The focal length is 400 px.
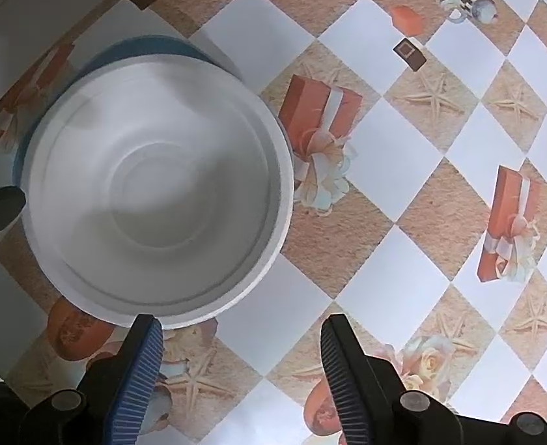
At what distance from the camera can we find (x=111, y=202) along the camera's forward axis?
0.703 ft

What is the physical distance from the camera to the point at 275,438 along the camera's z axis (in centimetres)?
24.0

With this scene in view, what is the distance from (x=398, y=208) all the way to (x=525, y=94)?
176 millimetres

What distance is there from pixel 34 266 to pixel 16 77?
2.598 feet

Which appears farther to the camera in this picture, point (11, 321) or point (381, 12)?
point (381, 12)

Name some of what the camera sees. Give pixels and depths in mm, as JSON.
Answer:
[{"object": "blue plate", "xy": [133, 46], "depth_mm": 202}]

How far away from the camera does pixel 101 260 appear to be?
195mm

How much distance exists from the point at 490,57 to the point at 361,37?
4.91 inches

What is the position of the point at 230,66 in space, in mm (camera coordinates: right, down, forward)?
(-28, -104, 253)

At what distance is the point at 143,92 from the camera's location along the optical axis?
0.628 ft

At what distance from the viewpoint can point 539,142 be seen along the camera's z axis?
0.954ft

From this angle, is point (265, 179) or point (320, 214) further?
point (320, 214)

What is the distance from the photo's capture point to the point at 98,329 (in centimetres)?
22.9

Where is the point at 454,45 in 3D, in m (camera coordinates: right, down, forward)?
(0.152, -0.145, 0.285)

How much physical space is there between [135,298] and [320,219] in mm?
127

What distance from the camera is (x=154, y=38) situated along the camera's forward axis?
20.7 centimetres

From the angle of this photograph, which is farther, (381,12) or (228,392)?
(381,12)

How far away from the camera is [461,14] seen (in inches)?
11.44
